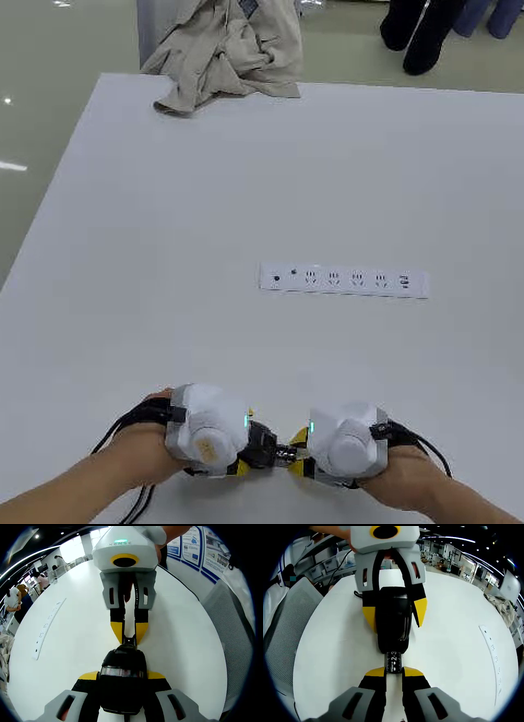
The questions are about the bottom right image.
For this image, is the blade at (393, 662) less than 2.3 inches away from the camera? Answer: no
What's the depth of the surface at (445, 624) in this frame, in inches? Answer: 7.1 inches
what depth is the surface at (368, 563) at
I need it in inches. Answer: 3.5 inches
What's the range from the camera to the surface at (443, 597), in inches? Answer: 9.8 inches
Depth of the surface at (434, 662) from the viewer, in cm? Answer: 12.9 centimetres
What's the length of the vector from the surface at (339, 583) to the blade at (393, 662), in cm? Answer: 46.0 centimetres
